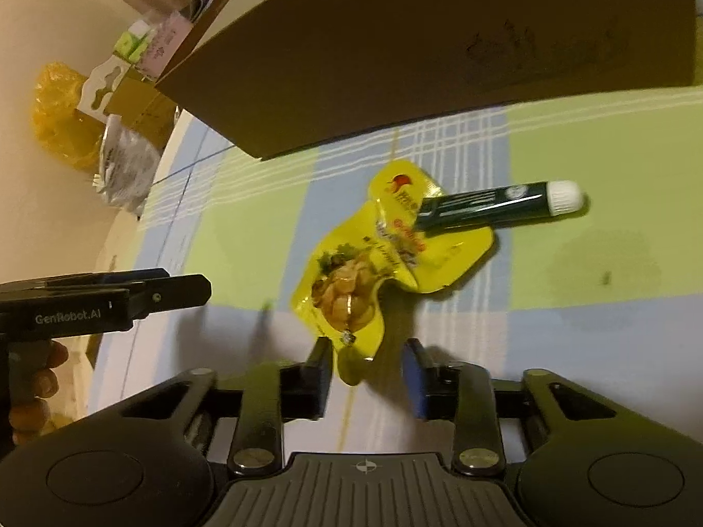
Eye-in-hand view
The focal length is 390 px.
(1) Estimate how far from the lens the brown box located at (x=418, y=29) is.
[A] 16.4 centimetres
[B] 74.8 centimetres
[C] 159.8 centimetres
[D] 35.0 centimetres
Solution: A
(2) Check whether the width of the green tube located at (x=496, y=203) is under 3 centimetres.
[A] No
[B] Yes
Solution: B
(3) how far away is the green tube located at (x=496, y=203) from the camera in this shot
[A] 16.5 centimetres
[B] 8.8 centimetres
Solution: A
